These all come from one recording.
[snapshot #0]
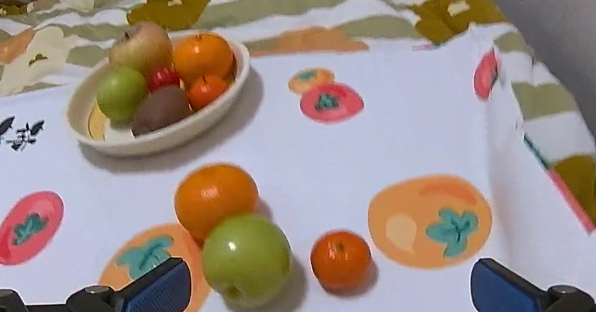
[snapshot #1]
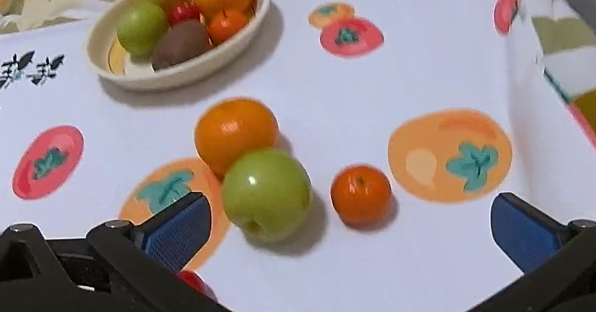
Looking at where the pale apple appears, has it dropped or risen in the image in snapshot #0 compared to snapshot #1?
dropped
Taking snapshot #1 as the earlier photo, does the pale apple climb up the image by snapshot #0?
no
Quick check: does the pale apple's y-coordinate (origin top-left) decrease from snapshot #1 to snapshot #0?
no
